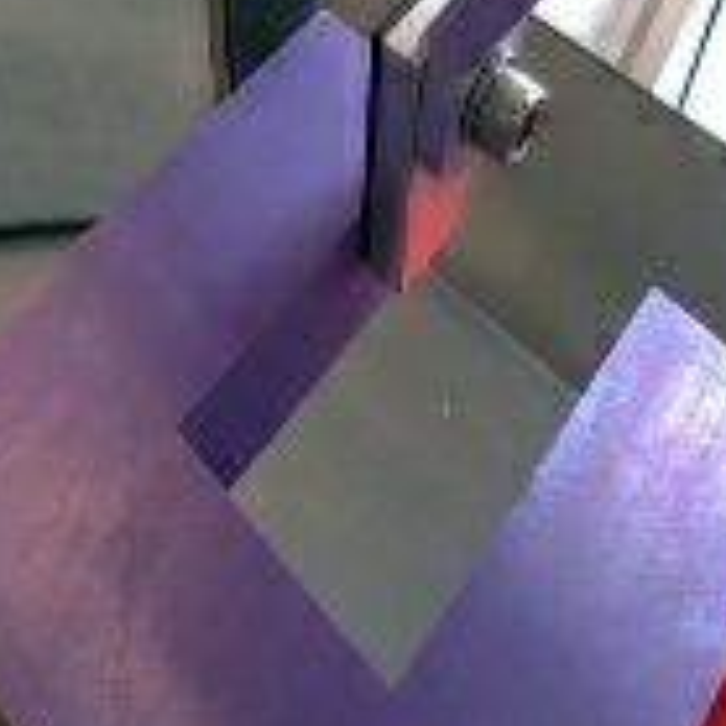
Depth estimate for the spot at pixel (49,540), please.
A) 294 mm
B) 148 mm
B)
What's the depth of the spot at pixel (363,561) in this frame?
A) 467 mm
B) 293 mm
B)
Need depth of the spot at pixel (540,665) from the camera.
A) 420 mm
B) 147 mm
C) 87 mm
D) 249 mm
B)
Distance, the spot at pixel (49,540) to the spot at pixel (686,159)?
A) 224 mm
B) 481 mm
B)
